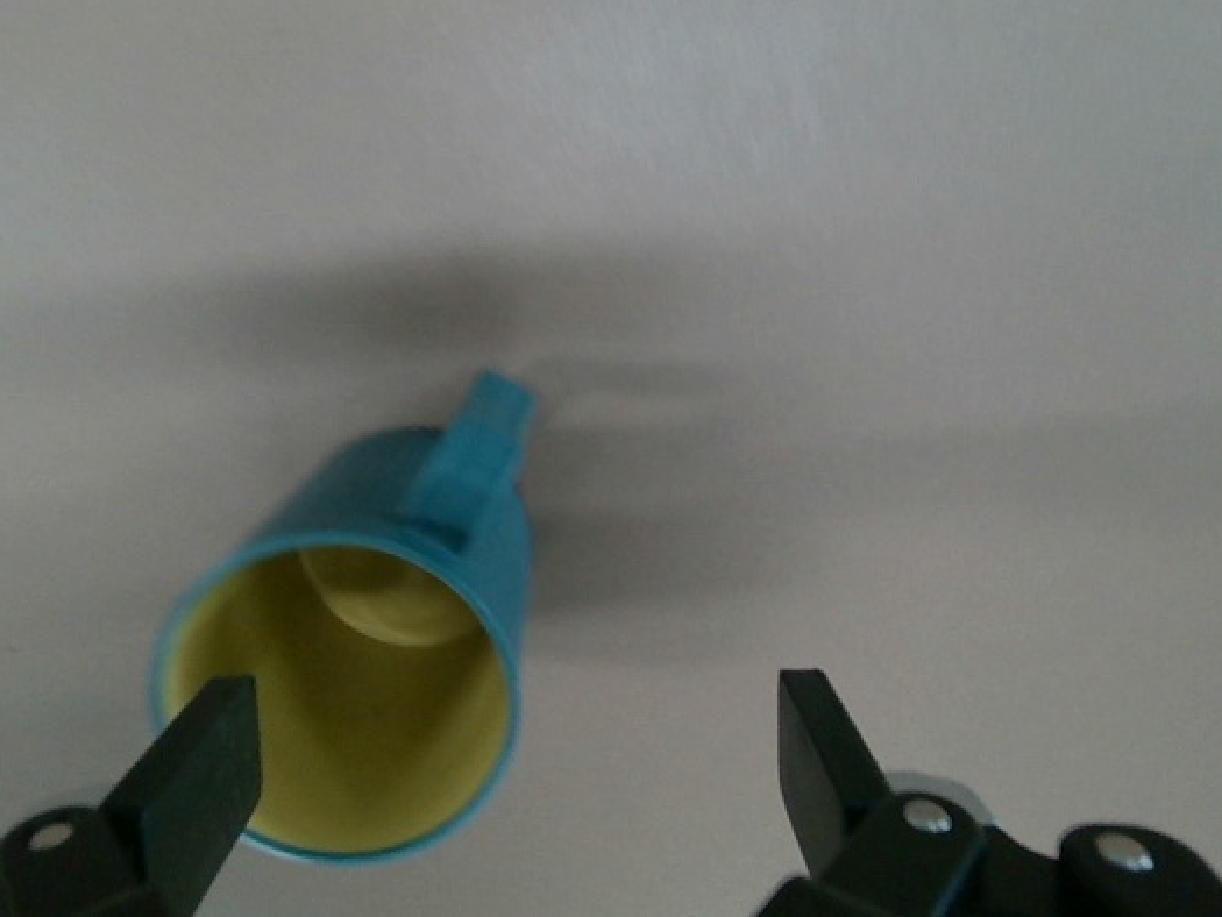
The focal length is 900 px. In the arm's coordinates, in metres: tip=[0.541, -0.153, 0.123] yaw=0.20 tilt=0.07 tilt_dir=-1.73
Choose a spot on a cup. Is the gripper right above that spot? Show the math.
Cup: at (373, 601)
Going straight down, the gripper lands at: (549, 480)
Error right in the picture ≈ -0.058 m
Error up in the picture ≈ -0.039 m
Picture right, in the arm's axes = (cos(yaw), sin(yaw)) = (cos(0.20), sin(0.20)) = (0.980, 0.199)
Picture up, in the arm's axes = (-sin(yaw), cos(yaw)) = (-0.199, 0.980)
Move = error right · picture right + error up · picture up = -0.058 · (0.980, 0.199) + (-0.039) · (-0.199, 0.980) = (-0.049, -0.050) m
Goal = tip + move = (0.541, -0.153) + (-0.049, -0.050) = (0.492, -0.203) m
Distance to move = √((-0.049)² + (-0.050)²) = 0.070 m
Lined up (within 0.02 m)? 0.070 ≥ 0.02, so no
